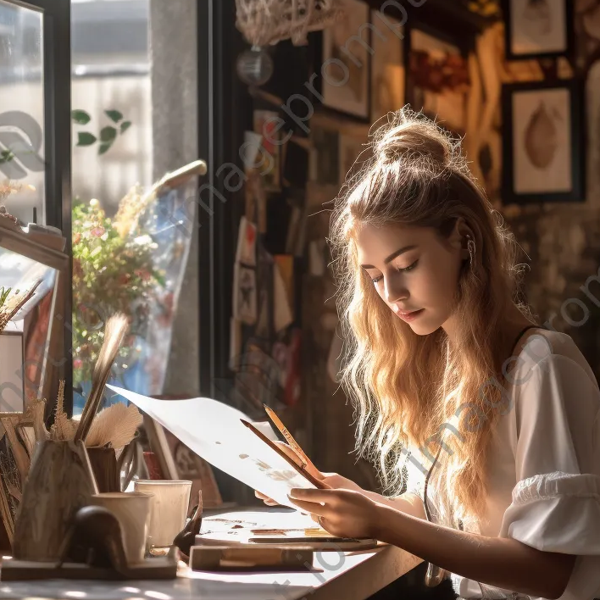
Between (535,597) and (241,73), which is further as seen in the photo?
(241,73)

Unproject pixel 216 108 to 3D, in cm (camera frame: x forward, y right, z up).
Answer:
(290, -21, 48)

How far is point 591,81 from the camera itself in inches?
159

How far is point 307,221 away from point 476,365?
166 cm

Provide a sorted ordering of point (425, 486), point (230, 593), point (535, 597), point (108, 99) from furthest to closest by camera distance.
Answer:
1. point (108, 99)
2. point (425, 486)
3. point (535, 597)
4. point (230, 593)

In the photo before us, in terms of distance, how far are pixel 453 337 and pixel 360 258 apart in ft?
0.63

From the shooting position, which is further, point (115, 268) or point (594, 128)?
point (594, 128)

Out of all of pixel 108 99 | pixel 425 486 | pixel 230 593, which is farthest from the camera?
pixel 108 99

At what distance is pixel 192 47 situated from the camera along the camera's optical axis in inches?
113

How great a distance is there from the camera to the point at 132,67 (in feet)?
9.09

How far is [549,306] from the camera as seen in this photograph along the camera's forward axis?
4043 mm

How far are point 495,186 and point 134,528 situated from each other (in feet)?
9.65

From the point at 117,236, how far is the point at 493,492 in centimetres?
123

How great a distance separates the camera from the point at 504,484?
166 centimetres

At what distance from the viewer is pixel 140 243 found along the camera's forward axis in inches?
105

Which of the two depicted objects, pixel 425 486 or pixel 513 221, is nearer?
pixel 425 486

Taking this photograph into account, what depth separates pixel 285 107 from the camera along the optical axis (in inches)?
124

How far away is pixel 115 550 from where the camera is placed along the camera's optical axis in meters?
1.40

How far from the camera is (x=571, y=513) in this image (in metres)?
1.49

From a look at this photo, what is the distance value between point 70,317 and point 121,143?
656 mm

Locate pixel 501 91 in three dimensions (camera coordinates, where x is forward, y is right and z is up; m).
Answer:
(4.17, 0.74, 0.76)

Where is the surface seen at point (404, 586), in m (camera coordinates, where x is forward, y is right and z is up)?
(3.29, 0.30, -0.84)

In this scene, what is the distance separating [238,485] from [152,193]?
715 mm
